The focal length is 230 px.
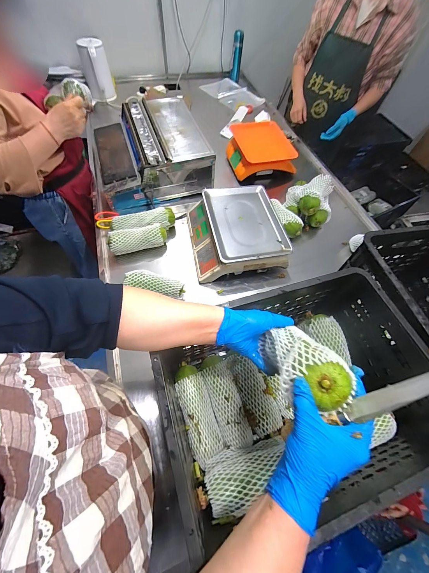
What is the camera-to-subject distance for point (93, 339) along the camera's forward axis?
31.2 cm

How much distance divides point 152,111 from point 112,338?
1.06 m

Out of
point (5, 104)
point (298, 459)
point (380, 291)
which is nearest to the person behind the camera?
point (298, 459)

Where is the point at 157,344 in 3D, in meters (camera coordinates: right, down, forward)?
(-0.089, 0.092, 0.358)

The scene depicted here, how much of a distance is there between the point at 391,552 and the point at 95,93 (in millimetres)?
2846

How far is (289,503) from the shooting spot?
0.25 metres

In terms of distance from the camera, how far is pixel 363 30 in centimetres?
97.7

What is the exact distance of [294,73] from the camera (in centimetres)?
123.1

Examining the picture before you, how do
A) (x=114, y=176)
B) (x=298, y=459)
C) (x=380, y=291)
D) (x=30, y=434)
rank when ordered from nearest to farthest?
(x=30, y=434)
(x=298, y=459)
(x=380, y=291)
(x=114, y=176)

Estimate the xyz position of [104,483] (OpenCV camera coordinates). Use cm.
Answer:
(-11.3, 20.3, 23.4)

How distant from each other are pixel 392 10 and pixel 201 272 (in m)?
1.32

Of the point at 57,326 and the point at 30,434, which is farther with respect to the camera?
the point at 57,326

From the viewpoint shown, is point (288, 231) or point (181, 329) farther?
point (288, 231)

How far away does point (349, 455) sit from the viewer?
9.97 inches

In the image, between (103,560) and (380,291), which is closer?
(103,560)

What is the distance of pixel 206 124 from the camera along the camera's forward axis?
4.299ft

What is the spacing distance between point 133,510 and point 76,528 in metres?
0.07

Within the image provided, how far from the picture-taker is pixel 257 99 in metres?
1.45

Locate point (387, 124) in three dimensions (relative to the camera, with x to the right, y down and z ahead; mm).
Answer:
(1250, -1174, 1665)

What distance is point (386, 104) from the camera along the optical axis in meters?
1.93

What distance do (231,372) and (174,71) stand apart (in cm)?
197.8

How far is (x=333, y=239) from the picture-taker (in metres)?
1.13

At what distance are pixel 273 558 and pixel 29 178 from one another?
89.0 cm
